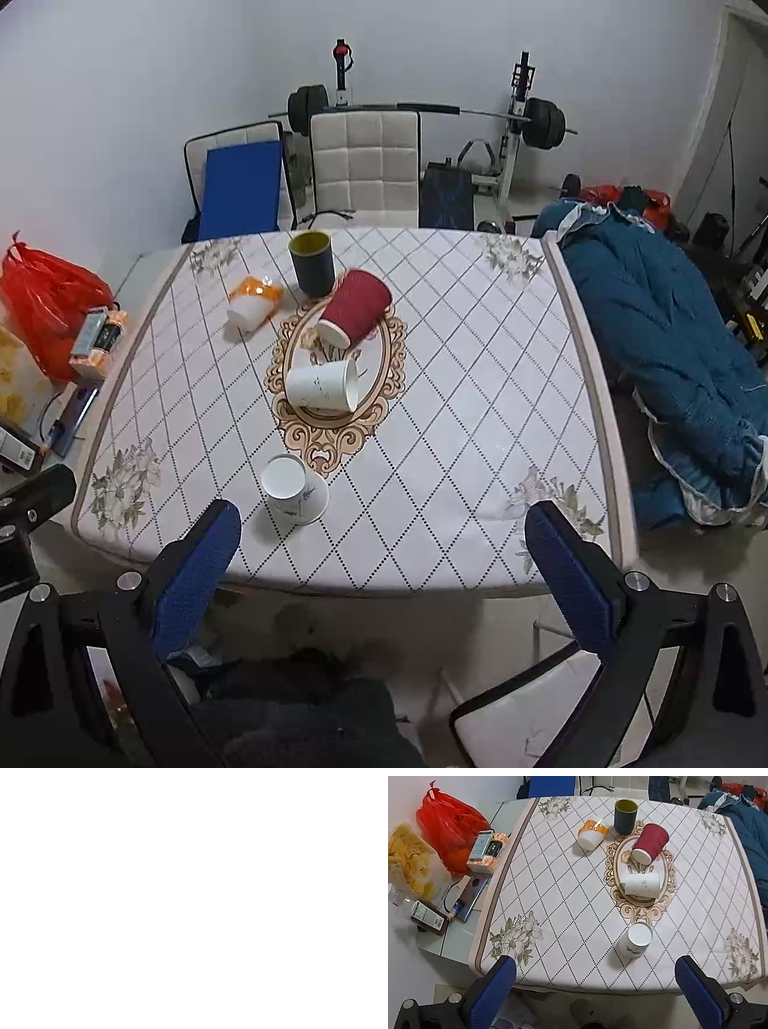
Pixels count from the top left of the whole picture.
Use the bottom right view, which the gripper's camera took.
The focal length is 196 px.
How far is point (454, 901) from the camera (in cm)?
53.1
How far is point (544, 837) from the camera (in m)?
0.628
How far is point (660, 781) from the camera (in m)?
1.707
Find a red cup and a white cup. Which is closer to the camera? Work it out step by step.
Red cup: pixel (649, 843), depth ~ 52.1 cm
White cup: pixel (636, 944), depth ~ 37.8 cm
Comparison: 37.8 < 52.1
Closer to the camera: white cup
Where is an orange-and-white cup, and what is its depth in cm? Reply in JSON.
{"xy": [592, 834], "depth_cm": 54.5}
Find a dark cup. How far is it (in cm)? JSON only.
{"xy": [625, 816], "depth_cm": 54.2}
